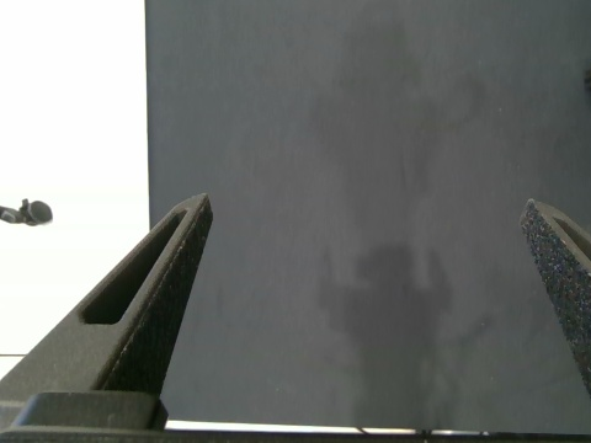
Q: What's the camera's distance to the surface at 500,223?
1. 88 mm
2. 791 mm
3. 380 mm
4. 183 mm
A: 3
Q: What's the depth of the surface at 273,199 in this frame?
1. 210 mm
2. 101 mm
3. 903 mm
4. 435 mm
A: 4
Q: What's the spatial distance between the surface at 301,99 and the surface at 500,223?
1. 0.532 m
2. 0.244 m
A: 2
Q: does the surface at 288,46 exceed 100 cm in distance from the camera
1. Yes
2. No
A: 2
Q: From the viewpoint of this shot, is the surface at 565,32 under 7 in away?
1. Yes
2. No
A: 2
